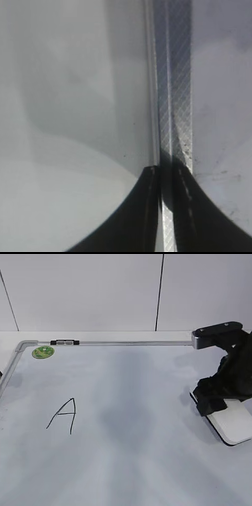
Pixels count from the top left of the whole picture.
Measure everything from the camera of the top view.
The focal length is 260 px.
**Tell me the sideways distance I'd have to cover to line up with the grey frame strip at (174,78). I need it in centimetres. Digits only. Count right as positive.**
+0.3

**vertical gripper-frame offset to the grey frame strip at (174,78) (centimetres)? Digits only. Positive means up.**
+5.0

